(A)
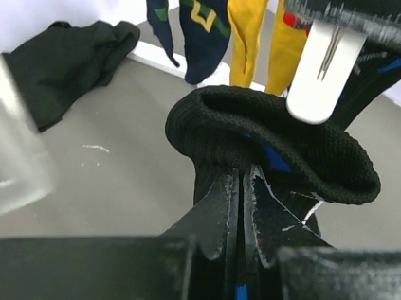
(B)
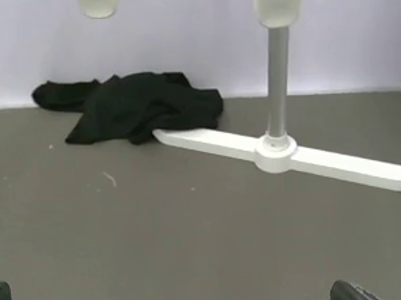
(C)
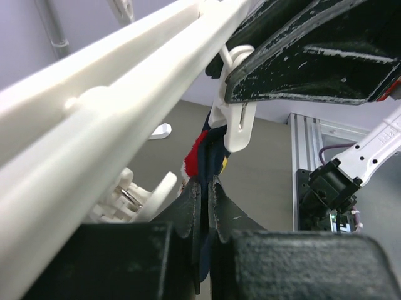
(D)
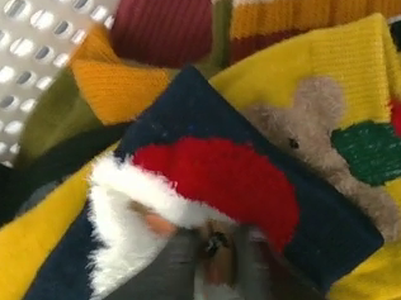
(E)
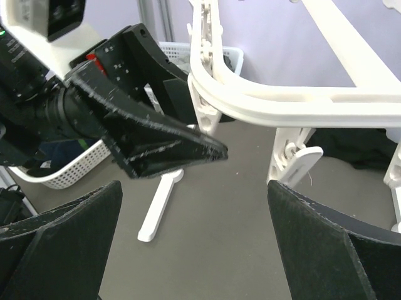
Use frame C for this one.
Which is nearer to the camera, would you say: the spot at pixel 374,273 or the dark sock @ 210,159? The spot at pixel 374,273
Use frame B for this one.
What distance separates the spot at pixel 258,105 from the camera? 34.0 inches
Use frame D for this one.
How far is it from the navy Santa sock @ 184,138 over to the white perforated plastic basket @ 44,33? 2.9 inches
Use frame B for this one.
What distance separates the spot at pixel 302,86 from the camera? 35.7 inches
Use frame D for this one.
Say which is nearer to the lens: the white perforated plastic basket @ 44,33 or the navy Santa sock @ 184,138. The navy Santa sock
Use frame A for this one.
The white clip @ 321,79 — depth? 4.0 inches
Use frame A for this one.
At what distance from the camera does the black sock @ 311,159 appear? 5.1 inches
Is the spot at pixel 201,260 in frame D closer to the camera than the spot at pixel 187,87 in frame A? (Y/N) Y
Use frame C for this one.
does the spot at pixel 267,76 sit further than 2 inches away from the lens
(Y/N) Y
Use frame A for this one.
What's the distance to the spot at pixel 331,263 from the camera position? 1.3 inches
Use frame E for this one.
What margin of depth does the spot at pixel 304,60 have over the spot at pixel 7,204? 7.9 inches
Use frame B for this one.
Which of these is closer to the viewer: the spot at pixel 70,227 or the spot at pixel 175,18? The spot at pixel 70,227
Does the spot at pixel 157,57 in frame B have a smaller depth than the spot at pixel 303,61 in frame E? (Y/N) N
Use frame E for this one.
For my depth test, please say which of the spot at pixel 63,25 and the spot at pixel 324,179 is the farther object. The spot at pixel 324,179
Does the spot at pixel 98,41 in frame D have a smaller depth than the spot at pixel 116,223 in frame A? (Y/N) Y
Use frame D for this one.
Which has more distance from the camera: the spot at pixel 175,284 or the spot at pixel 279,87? The spot at pixel 279,87
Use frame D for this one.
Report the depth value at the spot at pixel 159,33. 6.9 inches
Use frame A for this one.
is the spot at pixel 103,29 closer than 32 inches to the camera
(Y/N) Y
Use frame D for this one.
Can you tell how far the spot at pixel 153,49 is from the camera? 7.0 inches
